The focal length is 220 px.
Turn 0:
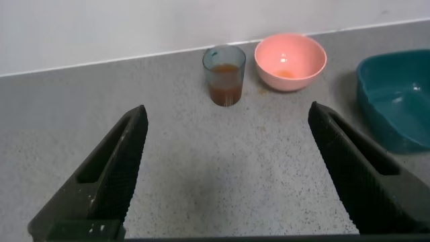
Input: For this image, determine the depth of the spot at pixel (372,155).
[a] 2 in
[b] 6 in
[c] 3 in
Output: [c]
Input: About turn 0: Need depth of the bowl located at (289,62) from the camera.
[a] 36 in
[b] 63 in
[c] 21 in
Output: [c]
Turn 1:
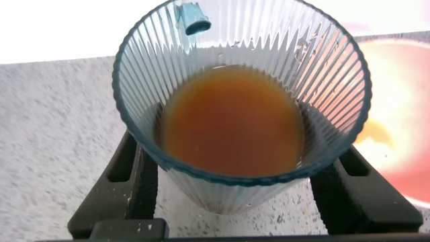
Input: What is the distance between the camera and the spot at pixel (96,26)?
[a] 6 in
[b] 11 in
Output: [b]
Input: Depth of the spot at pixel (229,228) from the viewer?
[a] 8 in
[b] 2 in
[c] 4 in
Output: [a]
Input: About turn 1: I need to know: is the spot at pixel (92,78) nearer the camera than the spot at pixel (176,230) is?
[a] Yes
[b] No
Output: [b]
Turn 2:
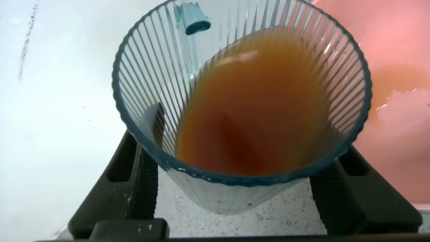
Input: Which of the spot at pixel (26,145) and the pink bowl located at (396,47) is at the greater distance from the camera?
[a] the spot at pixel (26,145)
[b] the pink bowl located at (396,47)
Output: [a]
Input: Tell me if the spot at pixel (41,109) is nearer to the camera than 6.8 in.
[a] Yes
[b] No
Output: [b]
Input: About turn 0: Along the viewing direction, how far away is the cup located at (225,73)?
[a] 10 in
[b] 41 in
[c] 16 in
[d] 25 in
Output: [c]
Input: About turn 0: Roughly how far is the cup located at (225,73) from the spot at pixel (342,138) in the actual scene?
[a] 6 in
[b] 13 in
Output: [b]
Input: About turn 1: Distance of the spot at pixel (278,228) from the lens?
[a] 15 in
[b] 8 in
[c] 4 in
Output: [b]
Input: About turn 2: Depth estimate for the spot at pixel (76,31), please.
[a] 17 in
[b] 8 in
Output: [b]
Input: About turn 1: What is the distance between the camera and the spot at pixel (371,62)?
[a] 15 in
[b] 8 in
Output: [b]
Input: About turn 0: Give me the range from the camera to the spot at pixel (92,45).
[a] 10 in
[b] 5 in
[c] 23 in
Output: [c]
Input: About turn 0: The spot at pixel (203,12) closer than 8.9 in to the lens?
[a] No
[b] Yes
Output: [a]
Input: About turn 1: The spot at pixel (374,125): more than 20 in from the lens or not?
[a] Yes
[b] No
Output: [b]
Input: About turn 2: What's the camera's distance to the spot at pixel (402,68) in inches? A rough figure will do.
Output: 7 in
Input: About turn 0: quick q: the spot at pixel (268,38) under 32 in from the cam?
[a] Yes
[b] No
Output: [a]
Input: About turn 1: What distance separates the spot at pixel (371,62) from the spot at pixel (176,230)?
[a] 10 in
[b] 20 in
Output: [a]
